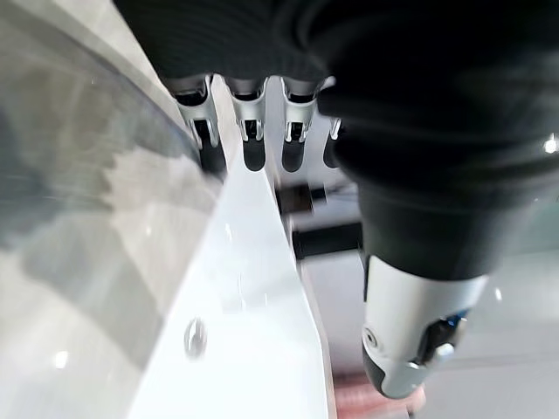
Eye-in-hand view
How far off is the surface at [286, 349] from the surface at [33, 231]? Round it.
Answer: Measured in 3D, the distance from the surface at [33, 231] to the surface at [286, 349] is 50cm.
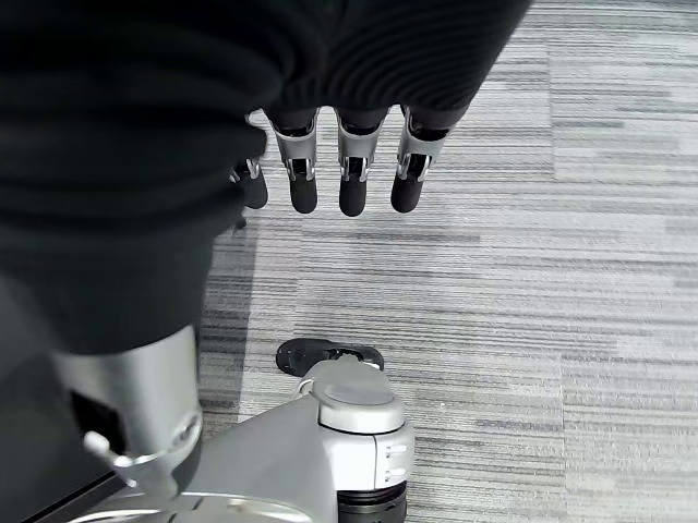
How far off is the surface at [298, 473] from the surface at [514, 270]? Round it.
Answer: Measured in 3D, the distance from the surface at [514, 270] to the surface at [298, 473] is 52cm.
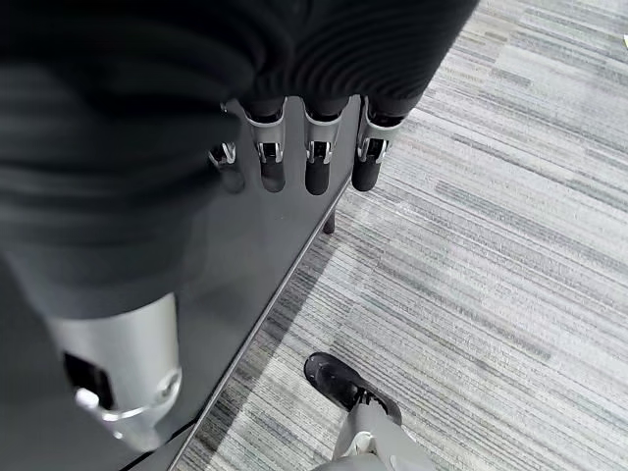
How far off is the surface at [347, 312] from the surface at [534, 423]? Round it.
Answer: Measured in 3D, the distance from the surface at [534, 423] to the surface at [347, 312] is 35cm.
